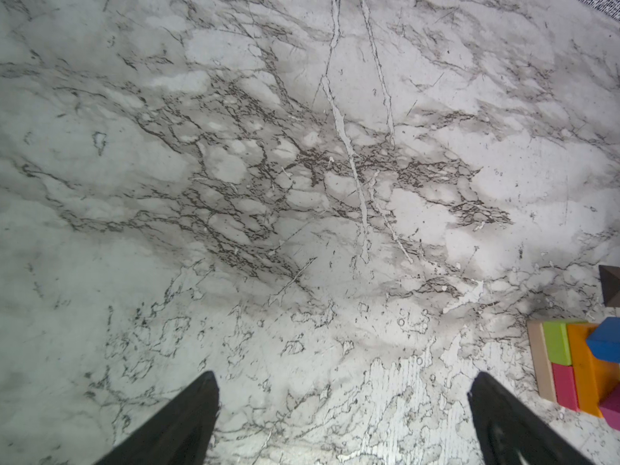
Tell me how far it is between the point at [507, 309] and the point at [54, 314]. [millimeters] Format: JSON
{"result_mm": 326}
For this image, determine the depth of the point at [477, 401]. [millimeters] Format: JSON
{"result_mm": 80}
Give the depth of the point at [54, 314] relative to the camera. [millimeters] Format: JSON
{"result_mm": 175}
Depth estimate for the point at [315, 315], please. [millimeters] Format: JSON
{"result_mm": 190}
